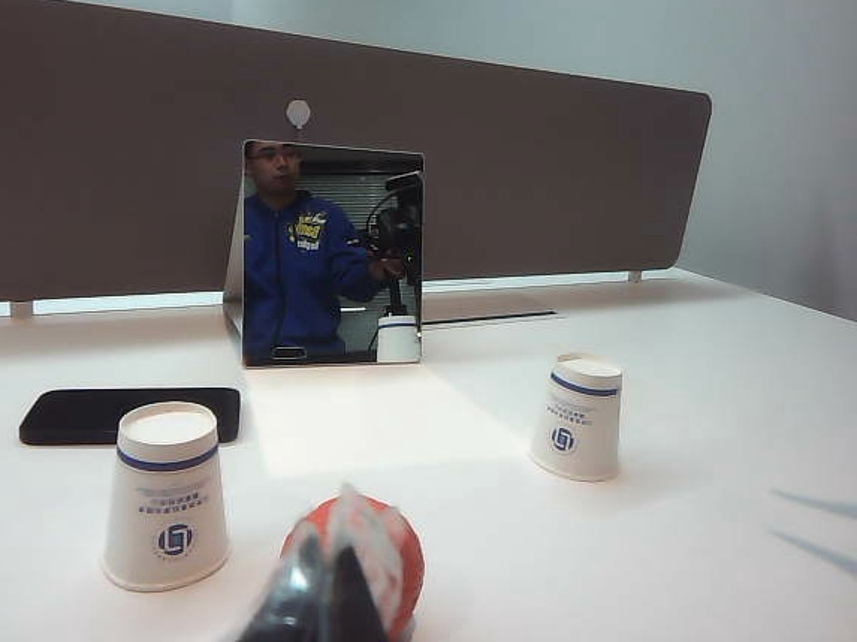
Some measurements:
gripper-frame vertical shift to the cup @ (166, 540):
down by 225 millimetres
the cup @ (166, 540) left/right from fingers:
left by 116 millimetres
